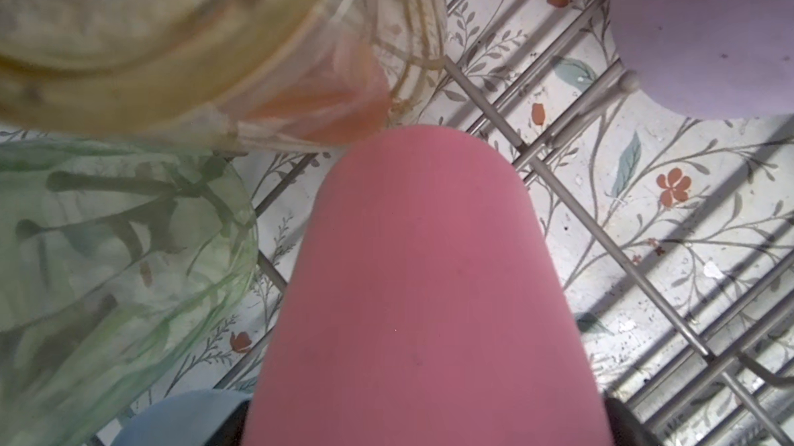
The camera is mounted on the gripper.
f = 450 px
required lateral move for the green tumbler seen at (13, 252):
left
the green tumbler seen at (13, 252) forward offset from the jaw tips along the gripper's axis:
0.005 metres
the green tumbler seen at (13, 252) offset above or below gripper aim (wrist camera):
0.039 metres up
